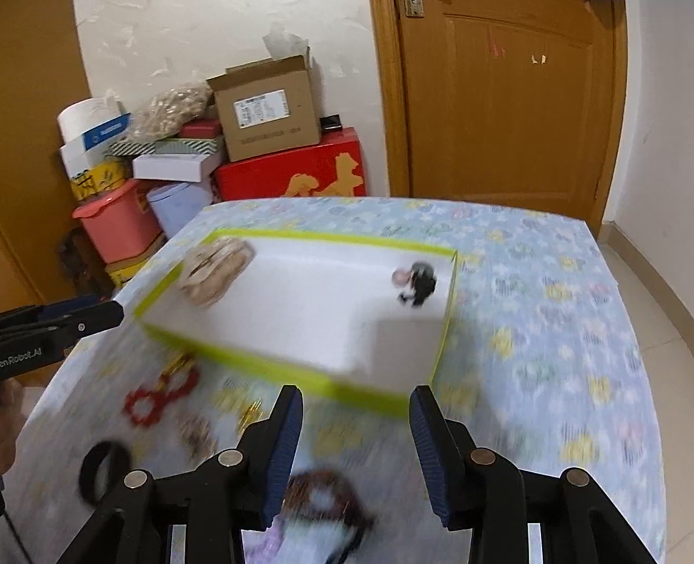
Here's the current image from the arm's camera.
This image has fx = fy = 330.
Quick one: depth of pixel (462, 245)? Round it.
I'd say 33 centimetres.
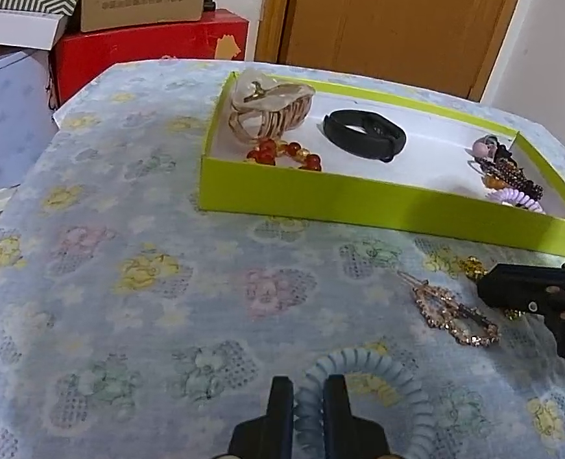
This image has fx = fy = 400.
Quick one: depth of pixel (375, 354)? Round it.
I'd say 14 centimetres.
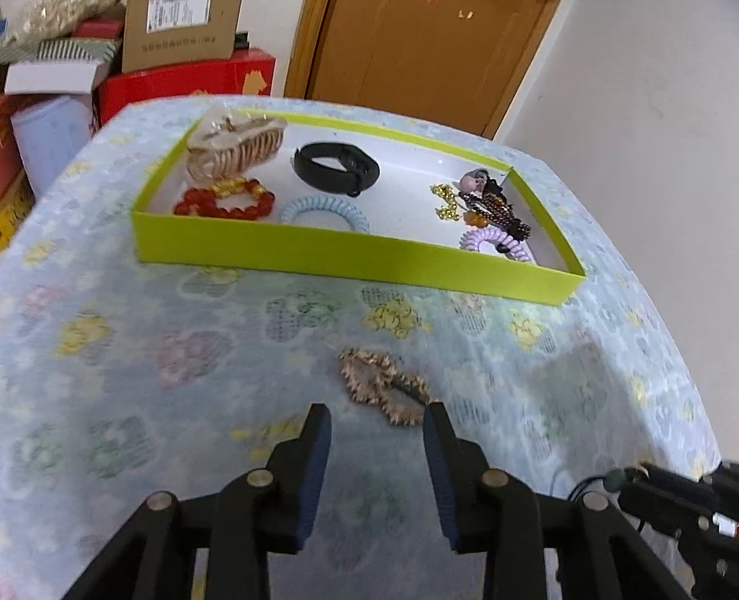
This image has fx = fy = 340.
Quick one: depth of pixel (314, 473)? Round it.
I'd say 8 centimetres.
